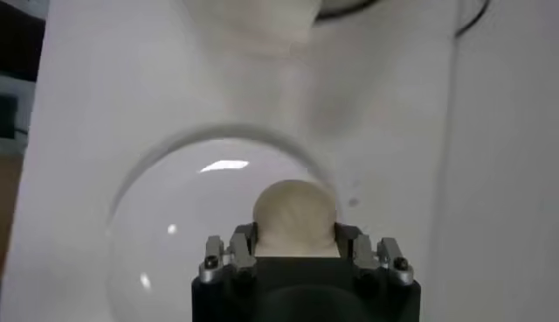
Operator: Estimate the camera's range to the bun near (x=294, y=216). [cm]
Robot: 22.6
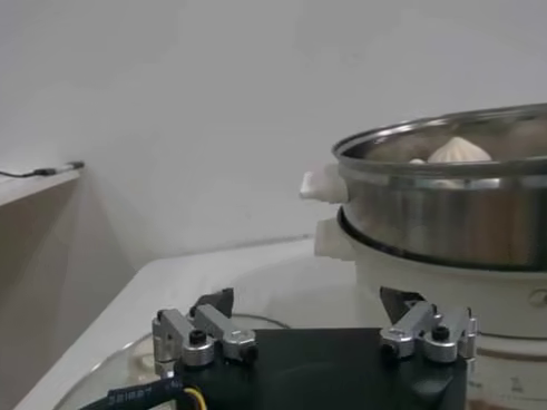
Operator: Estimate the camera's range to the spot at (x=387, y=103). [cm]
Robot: 66.0
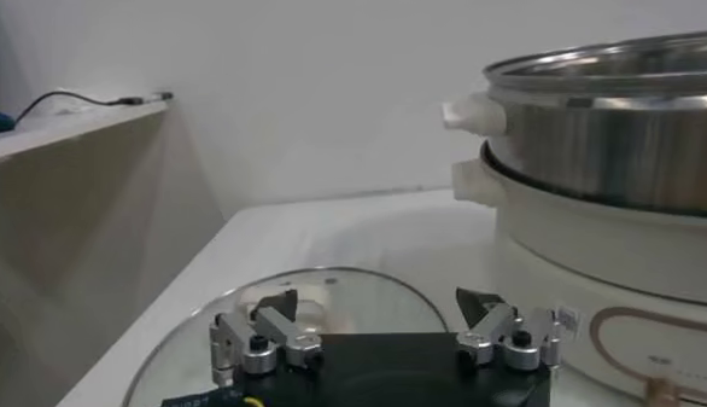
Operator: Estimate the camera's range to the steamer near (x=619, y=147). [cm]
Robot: 22.5
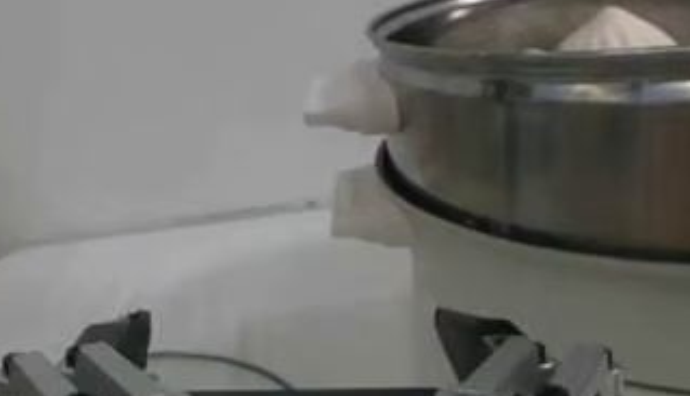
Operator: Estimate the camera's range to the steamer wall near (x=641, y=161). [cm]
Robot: 25.8
